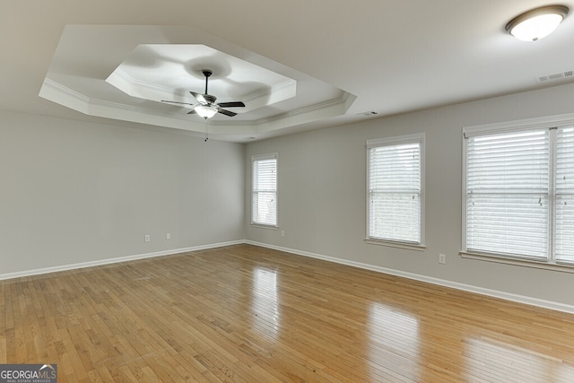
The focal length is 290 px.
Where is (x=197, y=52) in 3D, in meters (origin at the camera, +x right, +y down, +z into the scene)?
(-1.01, -1.58, 3.30)

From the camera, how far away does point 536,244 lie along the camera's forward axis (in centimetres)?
350

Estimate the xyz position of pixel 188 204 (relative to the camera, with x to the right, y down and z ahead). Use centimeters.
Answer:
(-223, 31, 659)

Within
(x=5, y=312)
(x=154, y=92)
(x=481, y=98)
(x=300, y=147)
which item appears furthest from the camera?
(x=300, y=147)

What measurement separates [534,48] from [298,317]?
3.35m

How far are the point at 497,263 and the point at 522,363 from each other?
1747 mm

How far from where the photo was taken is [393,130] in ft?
15.8

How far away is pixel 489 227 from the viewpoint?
3.85 meters

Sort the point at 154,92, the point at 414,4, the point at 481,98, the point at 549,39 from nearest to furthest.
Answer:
the point at 414,4 → the point at 549,39 → the point at 481,98 → the point at 154,92

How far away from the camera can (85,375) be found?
2.12 metres

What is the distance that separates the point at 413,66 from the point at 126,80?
3.83 meters

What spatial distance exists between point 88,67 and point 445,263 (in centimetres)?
528

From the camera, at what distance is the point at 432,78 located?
126 inches

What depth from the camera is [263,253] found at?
6.37 meters

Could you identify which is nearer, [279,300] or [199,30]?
[199,30]

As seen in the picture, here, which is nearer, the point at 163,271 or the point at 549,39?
the point at 549,39

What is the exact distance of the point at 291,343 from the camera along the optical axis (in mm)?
2582

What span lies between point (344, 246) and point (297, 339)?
9.78 ft

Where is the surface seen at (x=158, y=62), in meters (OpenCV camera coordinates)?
(-1.58, -1.59, 3.57)

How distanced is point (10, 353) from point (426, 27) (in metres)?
4.21

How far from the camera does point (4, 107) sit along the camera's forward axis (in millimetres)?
4297

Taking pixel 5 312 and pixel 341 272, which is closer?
pixel 5 312

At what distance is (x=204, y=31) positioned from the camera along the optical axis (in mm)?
2248
